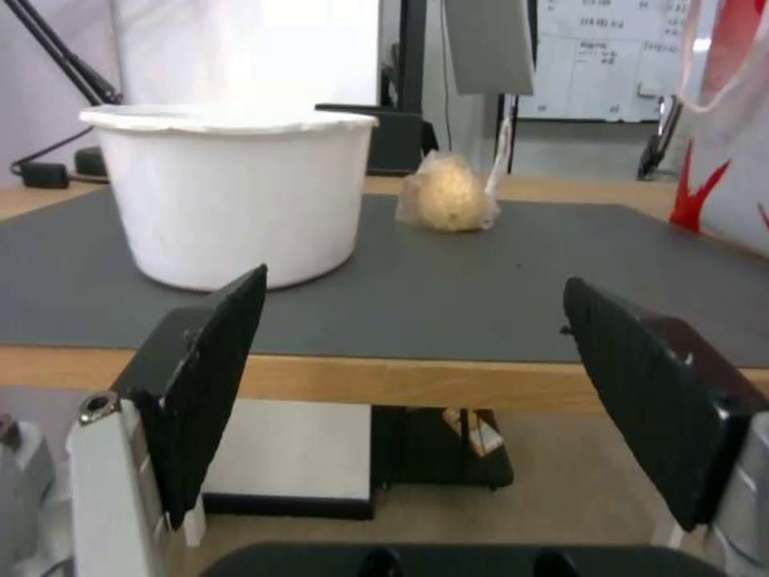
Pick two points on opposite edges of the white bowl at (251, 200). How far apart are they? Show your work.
Actual span ≈ 18.5 cm
Edges: (115, 195), (359, 205)
Apparent span = √((359 − 115)² + (205 − 195)²) = 244 px
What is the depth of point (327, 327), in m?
0.27
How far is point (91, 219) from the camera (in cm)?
43.4
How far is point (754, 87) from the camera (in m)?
0.36
